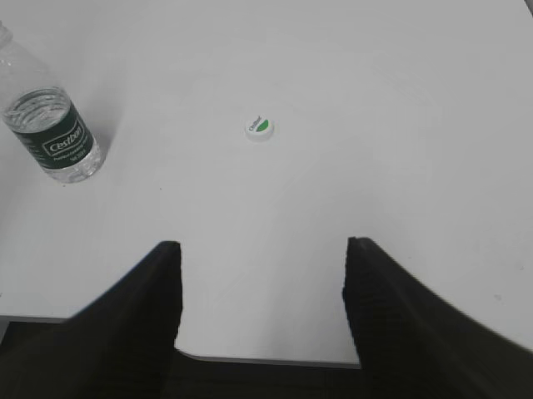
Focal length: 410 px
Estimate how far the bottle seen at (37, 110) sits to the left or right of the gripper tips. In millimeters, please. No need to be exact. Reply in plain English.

The sideways correction needed to align the end effector with the bottle seen at (37, 110) is 190 mm left.

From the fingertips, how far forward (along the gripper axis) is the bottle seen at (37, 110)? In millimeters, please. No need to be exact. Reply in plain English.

Along the gripper's pointing direction, the bottle seen at (37, 110) lies ahead of the fingertips by 254 mm.

